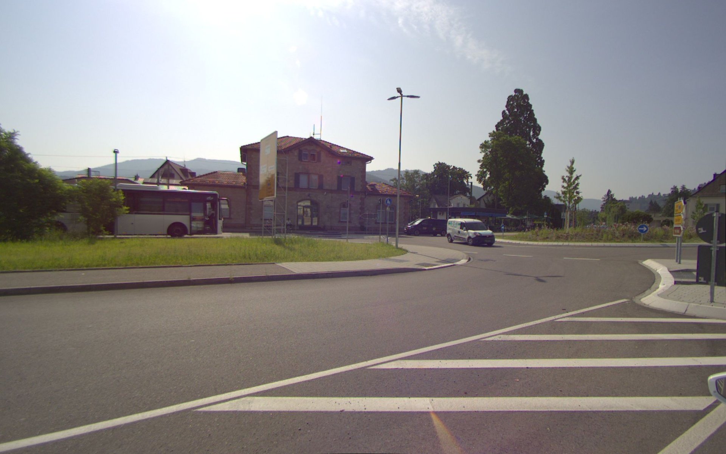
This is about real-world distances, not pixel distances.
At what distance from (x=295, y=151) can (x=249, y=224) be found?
9.68 meters

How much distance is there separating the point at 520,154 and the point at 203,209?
53.4 m

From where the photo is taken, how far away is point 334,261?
12.8m

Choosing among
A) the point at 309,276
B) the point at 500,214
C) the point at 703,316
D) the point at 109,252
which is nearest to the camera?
the point at 703,316

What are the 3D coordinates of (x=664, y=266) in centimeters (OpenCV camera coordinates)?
(1047, 126, 1307)

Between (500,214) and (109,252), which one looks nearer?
(109,252)

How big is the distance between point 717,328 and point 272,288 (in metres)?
8.01

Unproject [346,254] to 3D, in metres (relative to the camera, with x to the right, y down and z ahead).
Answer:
(-0.77, 0.96, 15.12)

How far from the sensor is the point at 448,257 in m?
16.2

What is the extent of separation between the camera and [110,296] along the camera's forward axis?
7.20 metres

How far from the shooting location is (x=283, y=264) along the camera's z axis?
11718 mm

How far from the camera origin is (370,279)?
10362 mm

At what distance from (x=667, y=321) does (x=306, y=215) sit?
39780 millimetres

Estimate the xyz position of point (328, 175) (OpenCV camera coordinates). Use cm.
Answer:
(-449, -622, 4419)

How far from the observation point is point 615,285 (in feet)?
31.6

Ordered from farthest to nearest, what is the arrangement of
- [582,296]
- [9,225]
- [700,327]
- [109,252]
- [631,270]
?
1. [9,225]
2. [631,270]
3. [109,252]
4. [582,296]
5. [700,327]

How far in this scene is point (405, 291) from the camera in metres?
8.58

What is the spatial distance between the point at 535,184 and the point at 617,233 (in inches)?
2176

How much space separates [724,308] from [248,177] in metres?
40.6

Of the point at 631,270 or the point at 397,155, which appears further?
the point at 397,155

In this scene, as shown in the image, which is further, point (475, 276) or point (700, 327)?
point (475, 276)

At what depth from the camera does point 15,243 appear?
1305cm

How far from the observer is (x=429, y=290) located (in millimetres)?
8716
